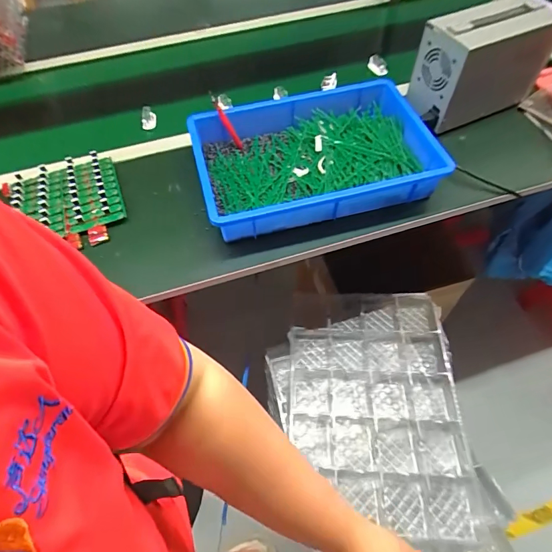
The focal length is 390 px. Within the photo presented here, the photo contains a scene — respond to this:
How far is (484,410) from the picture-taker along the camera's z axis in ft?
4.067

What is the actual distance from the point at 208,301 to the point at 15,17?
97.5 centimetres

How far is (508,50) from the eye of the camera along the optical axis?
70.2cm

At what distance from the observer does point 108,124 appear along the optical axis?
93.0 cm

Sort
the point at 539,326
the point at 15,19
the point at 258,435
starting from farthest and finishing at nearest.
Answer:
the point at 539,326 > the point at 15,19 > the point at 258,435

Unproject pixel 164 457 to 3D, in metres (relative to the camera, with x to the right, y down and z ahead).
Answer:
(-0.094, 0.152, 0.328)

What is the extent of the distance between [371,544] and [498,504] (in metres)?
0.485

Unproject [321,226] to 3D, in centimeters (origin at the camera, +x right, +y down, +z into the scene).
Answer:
(8.4, -9.2, 72.7)

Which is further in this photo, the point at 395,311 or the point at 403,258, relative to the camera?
the point at 403,258

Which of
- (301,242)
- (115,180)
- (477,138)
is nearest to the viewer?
(301,242)

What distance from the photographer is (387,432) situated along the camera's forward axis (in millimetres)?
727

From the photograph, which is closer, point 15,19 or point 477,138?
point 477,138

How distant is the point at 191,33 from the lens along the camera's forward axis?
3.692 feet

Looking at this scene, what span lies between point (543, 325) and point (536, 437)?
1.664ft

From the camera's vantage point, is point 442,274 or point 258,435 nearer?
point 258,435

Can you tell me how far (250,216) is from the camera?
25.37 inches

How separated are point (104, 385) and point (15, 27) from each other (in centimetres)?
134.1

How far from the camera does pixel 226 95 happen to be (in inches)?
36.90

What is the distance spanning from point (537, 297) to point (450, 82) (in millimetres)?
1064

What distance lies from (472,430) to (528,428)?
160mm

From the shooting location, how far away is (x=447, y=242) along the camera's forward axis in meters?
1.165

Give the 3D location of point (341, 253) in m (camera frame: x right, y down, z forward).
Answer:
(0.200, -0.069, 1.202)

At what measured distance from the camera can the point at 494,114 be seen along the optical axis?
869mm
